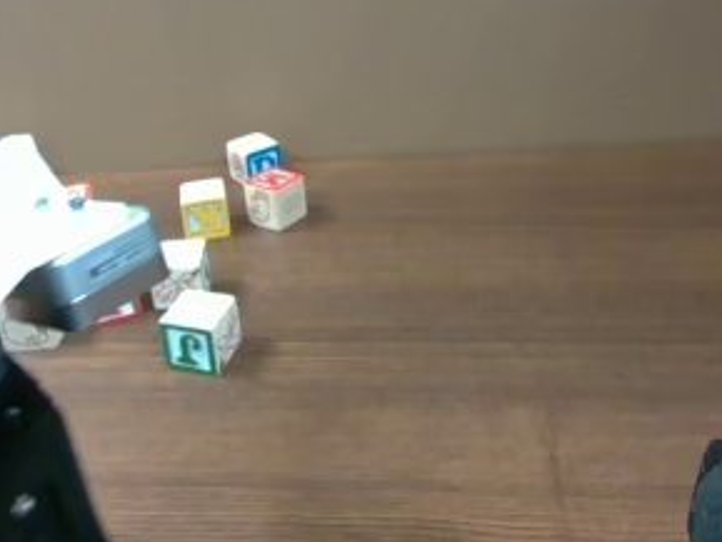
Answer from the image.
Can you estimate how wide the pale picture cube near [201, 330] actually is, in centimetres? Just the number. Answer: 4.2
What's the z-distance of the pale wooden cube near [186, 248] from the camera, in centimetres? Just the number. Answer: 46.6
